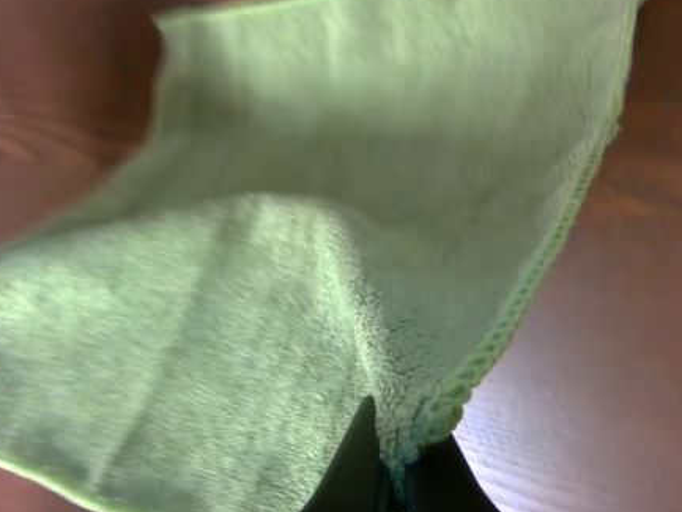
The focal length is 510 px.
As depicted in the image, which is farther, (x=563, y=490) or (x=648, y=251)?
(x=563, y=490)

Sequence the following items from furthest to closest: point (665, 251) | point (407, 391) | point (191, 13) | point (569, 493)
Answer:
point (191, 13) > point (569, 493) > point (665, 251) > point (407, 391)

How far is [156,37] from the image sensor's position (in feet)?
1.147

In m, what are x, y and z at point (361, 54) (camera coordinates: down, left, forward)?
(-0.111, -0.012, 0.279)

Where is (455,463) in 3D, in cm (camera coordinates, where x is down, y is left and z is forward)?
(2.8, -1.5, 6.7)

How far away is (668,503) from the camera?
0.225m

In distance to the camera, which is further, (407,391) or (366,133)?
(366,133)

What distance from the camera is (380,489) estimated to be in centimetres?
6.3

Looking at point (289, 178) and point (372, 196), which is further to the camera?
point (289, 178)

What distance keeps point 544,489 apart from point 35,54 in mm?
461

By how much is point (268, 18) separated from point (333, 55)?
0.167 ft

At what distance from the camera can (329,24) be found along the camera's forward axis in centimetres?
28.4

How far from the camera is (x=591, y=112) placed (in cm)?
22.3

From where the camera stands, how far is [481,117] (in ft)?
0.820

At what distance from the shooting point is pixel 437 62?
0.259m

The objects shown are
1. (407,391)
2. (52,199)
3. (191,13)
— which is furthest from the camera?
(52,199)

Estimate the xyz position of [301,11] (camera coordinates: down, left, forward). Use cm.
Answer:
(-14.0, 2.2, 29.3)

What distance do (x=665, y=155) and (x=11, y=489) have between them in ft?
1.844

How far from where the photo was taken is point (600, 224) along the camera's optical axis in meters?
0.229

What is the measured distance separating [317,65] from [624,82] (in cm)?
16.3

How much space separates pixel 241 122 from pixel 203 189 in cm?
4.9

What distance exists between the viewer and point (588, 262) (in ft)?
0.764

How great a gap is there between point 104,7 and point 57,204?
0.492ft
